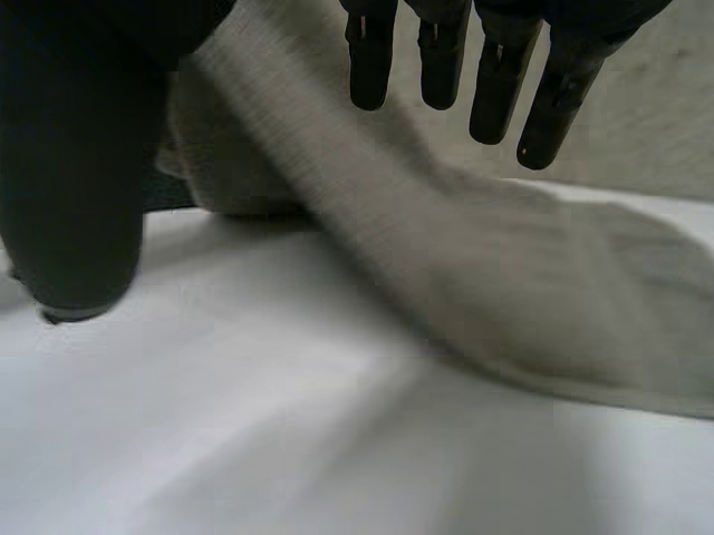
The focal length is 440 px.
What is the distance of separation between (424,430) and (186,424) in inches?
3.54

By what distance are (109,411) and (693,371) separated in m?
0.26

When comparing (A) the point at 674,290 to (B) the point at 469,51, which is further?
(B) the point at 469,51

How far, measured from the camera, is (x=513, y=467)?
0.493 feet

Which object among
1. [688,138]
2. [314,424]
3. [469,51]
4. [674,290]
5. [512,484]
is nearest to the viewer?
[512,484]

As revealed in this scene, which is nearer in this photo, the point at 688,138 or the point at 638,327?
the point at 638,327

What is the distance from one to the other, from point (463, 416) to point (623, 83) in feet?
1.84

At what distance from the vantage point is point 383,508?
136 millimetres

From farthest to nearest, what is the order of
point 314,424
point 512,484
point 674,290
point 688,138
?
point 688,138
point 674,290
point 314,424
point 512,484

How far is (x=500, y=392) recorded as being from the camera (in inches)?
7.32

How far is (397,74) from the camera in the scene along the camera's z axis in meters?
0.73

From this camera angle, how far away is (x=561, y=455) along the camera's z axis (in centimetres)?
15.5

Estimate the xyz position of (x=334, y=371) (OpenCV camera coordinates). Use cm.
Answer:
(-0.9, 4.9, 19.9)

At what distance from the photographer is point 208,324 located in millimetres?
226

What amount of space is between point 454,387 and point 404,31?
0.66 meters

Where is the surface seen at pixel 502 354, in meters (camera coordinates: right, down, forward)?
(0.072, 0.044, 0.210)

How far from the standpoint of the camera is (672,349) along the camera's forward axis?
0.718 ft

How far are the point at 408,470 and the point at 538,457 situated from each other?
47mm

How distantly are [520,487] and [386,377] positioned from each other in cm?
7.0

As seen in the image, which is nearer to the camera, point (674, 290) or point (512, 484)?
point (512, 484)

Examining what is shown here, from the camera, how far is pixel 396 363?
204 mm

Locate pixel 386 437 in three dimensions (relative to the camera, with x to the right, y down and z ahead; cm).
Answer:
(1.2, 6.5, 16.3)

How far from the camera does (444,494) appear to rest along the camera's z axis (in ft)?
0.46
